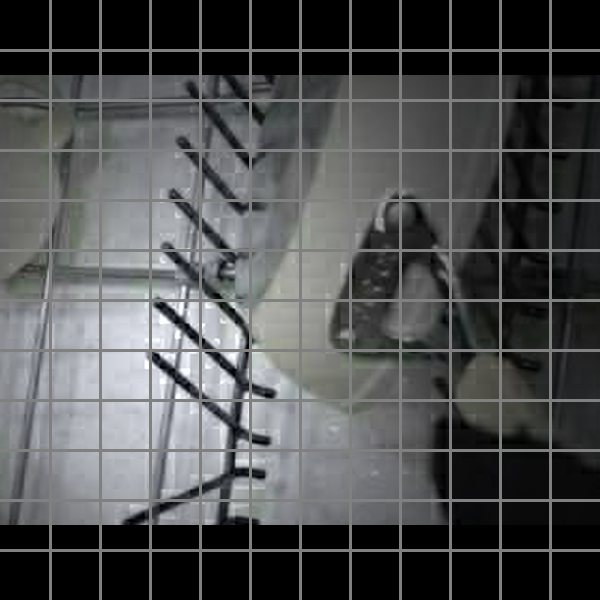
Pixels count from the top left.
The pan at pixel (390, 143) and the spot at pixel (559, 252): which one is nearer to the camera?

The pan at pixel (390, 143)

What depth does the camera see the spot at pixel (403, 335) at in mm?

335 mm

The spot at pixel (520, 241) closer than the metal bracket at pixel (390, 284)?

No

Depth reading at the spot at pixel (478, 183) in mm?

317 mm

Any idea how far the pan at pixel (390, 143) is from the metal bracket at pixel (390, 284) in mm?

36 mm

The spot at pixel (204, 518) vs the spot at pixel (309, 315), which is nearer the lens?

The spot at pixel (309, 315)

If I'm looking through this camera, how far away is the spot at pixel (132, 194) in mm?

534 mm

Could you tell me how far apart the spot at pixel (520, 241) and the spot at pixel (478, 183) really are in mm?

108 mm

